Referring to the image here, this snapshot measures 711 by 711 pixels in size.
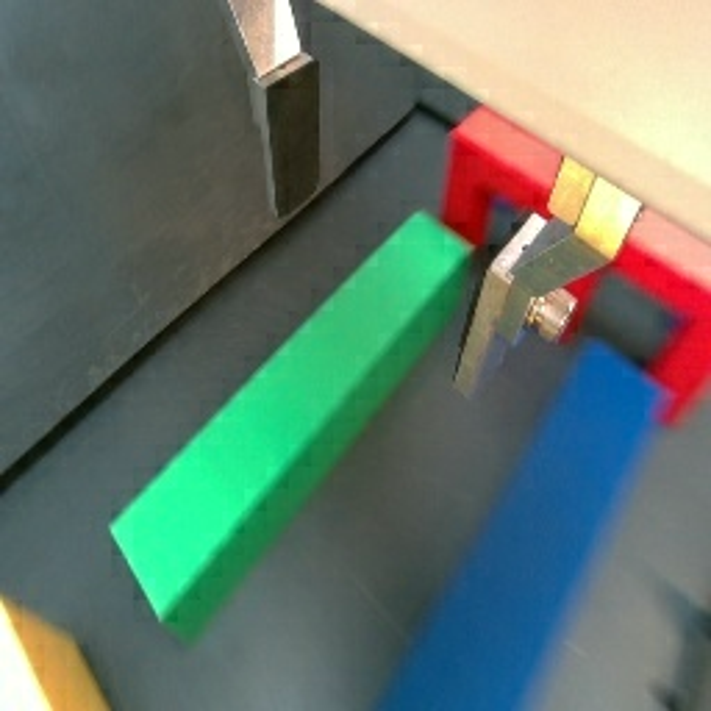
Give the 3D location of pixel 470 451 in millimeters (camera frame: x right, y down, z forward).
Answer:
(64, 36, 223)

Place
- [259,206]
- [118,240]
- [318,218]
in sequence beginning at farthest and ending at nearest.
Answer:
[318,218] > [259,206] > [118,240]

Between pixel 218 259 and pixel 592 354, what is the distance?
0.693 feet

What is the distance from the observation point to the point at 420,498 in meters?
0.212

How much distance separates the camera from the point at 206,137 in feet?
0.861

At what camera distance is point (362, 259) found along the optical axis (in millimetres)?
289

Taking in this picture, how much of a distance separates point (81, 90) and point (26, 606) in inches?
7.37

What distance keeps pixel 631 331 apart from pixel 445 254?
12.2 cm

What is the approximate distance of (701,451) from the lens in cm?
22.3

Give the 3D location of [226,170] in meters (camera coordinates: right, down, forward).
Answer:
(-0.075, -0.088, 0.271)

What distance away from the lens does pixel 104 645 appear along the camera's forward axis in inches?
7.18

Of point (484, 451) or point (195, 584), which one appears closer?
point (195, 584)

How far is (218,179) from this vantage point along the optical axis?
0.878 feet

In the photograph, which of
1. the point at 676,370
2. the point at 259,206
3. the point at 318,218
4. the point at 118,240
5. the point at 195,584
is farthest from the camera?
the point at 318,218

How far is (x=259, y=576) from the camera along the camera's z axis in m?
0.195

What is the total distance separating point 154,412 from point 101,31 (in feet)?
0.493

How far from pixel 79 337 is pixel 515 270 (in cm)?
21.7

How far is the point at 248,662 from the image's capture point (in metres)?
0.179

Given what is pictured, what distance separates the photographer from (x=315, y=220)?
30.9 centimetres

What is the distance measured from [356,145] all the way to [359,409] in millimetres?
178

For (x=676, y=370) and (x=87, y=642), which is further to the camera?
(x=676, y=370)

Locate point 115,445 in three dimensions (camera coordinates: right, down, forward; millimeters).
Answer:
(-121, 34, 226)

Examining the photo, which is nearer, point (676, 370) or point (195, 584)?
point (195, 584)
